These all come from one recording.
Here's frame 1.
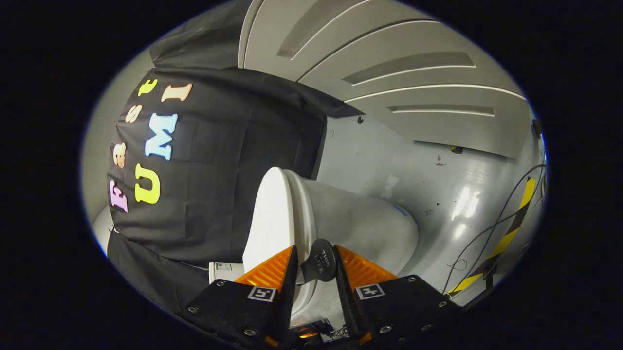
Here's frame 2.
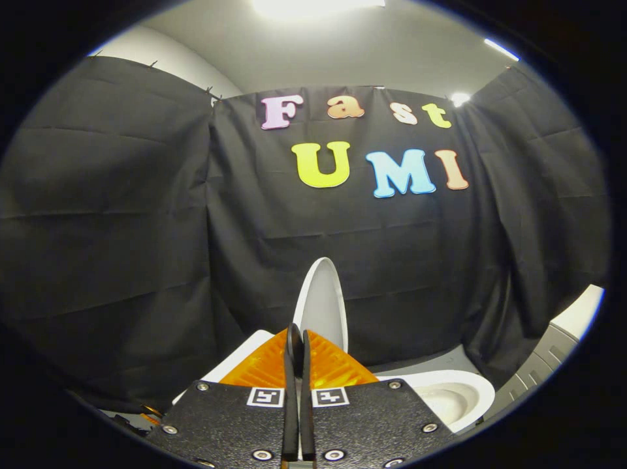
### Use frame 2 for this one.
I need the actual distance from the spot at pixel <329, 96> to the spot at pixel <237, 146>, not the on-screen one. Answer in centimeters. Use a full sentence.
The actual distance between the spot at pixel <329, 96> and the spot at pixel <237, 146> is close to 75.1 centimetres.

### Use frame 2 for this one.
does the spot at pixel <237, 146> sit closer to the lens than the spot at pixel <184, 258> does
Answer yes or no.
no

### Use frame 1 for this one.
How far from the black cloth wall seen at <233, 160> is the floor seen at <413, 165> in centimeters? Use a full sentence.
From the floor seen at <413, 165> to the black cloth wall seen at <233, 160> it is 104.0 centimetres.

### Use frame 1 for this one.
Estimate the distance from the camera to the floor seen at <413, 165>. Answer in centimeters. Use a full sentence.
The camera sees the floor seen at <413, 165> at a depth of 54.2 centimetres.

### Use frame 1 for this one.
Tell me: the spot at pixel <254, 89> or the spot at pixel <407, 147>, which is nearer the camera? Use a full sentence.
Of the spot at pixel <254, 89> and the spot at pixel <407, 147>, the lower depth value goes to the spot at pixel <407, 147>.

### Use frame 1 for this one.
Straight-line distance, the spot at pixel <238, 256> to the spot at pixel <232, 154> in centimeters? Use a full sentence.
Measured point to point, the spot at pixel <238, 256> and the spot at pixel <232, 154> are 90.6 centimetres apart.

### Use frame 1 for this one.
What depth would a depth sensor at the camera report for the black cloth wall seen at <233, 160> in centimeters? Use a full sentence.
The camera depth at the black cloth wall seen at <233, 160> is 97.4 centimetres.

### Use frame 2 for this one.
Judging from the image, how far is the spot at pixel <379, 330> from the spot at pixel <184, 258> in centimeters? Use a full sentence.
Going straight from the spot at pixel <379, 330> to the spot at pixel <184, 258> covers 110.9 centimetres.

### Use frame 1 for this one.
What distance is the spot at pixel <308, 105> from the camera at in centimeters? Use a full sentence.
The picture puts the spot at pixel <308, 105> at a depth of 108.4 centimetres.

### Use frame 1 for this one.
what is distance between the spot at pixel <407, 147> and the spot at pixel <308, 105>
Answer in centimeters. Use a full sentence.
The spot at pixel <407, 147> and the spot at pixel <308, 105> are 84.0 centimetres apart.

